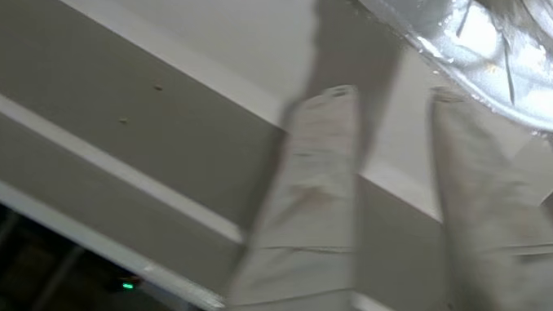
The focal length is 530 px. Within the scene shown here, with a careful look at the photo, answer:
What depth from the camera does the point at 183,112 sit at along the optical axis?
0.51 m

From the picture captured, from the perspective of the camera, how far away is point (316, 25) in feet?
1.58

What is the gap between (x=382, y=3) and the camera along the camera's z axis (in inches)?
17.13

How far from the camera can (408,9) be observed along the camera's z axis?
1.379ft

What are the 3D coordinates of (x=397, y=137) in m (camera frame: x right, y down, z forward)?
(0.121, -0.018, 0.513)

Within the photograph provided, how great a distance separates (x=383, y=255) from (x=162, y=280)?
7.82 inches

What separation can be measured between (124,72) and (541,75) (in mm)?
372

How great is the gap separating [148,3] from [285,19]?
13.9 centimetres

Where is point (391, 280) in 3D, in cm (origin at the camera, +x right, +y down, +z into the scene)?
(10.1, 10.9, 45.4)

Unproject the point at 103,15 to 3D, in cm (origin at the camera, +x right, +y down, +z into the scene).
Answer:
(-17.1, -14.1, 54.4)

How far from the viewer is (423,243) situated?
511 millimetres

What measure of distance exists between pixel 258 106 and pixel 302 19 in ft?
0.34

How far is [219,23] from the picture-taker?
1.678 feet

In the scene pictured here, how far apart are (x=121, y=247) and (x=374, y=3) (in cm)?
28.0

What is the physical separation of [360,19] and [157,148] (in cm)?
21.1

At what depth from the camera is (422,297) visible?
0.46 metres

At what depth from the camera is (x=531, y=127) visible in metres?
0.43

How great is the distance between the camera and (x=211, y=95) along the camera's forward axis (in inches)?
21.33
